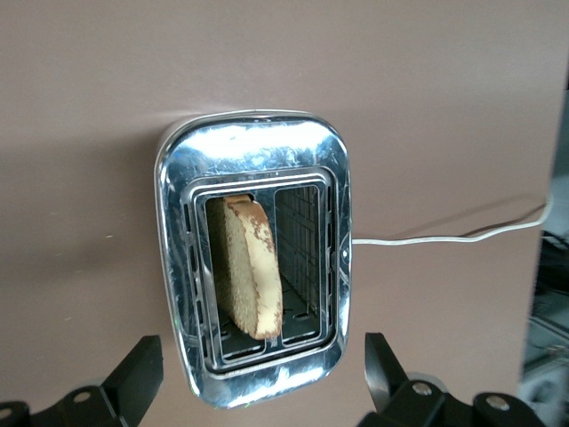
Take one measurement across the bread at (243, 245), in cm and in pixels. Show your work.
True size ≈ 10.4 cm
Endpoints: (237, 195), (255, 339)
Size in pixels = √((255 - 237)² + (339 - 195)²) = 145 px
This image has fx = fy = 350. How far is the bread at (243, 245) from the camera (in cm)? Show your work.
Distance from the camera = focal length · true size / size in pixels = 350 · 10.4 / 145 = 25.1 cm
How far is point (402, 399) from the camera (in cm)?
10.0
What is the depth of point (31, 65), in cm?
32.9
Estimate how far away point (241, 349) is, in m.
0.291
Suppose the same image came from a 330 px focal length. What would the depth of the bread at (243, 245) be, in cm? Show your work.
Distance from the camera = focal length · true size / size in pixels = 330 · 10.4 / 145 = 23.7 cm
